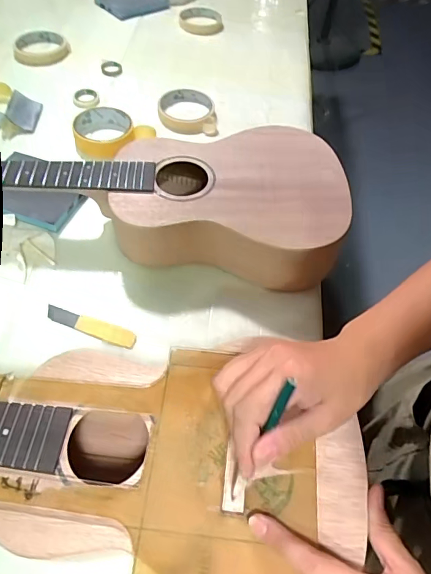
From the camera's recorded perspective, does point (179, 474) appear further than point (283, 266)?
No

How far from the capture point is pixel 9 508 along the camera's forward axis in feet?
0.977

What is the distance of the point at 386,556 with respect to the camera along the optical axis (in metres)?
0.287

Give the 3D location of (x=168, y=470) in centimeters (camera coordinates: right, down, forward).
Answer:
(-3.3, 13.0, 31.2)

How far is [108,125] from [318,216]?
0.371m

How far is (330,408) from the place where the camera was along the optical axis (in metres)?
0.279

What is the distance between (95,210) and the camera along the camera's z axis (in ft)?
1.788

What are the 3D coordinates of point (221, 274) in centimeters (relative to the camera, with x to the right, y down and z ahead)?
(0.7, -1.4, 50.6)

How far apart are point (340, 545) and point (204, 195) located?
0.343 m

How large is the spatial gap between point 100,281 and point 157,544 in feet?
0.919

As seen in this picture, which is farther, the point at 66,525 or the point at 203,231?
the point at 203,231

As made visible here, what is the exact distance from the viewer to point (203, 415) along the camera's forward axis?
0.335 m

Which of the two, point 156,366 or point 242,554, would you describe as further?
point 156,366

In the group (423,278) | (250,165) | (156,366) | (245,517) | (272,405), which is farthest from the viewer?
(250,165)

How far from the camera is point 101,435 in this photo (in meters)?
0.388

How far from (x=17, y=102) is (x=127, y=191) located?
308mm

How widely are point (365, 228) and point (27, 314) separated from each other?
1755 millimetres

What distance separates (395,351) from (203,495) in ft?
0.549

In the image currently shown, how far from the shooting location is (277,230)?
17.95 inches

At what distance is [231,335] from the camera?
46.4 centimetres

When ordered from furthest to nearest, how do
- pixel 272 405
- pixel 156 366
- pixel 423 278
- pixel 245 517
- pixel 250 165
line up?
pixel 250 165 → pixel 156 366 → pixel 423 278 → pixel 245 517 → pixel 272 405

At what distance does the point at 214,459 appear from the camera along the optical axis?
1.045ft

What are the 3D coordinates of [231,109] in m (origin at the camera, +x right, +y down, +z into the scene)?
(0.025, -0.283, 0.702)
